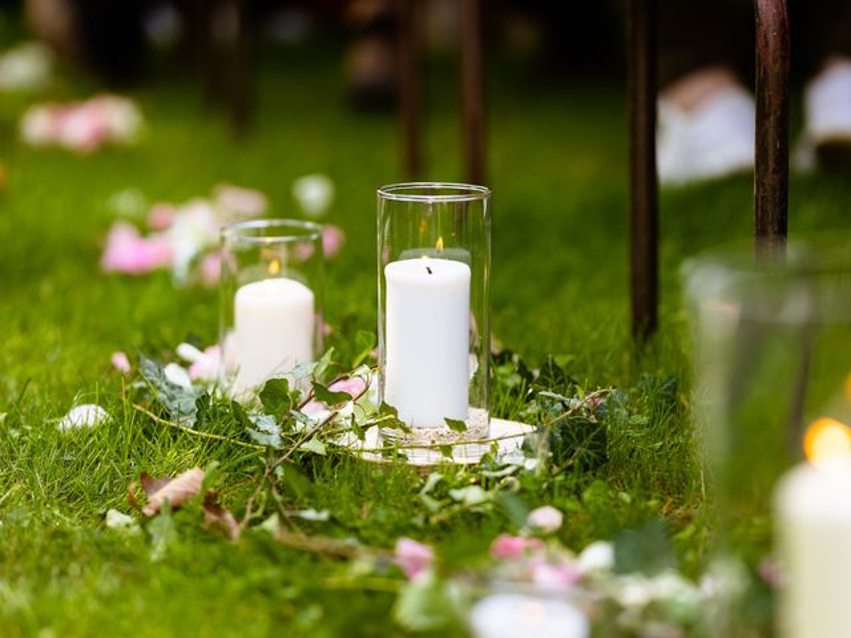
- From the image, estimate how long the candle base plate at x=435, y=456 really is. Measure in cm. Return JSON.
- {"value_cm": 16}
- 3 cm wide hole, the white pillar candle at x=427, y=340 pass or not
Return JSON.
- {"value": false}
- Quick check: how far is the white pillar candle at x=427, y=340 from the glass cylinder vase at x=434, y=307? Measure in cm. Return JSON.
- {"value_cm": 3}
